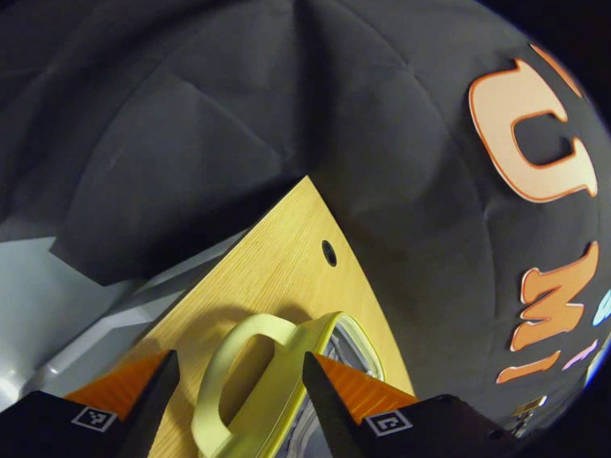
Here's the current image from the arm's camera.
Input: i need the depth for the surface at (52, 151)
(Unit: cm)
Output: Its depth is about 32.1 cm.
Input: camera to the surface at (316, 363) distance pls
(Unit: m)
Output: Looks like 0.125 m.
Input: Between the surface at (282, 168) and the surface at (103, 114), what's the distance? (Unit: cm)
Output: 42.6 cm or so.
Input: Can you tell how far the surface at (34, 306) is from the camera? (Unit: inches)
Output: Looks like 17.7 in.
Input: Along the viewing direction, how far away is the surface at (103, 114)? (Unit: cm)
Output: 35.5 cm.
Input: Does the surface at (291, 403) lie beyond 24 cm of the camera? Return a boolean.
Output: False
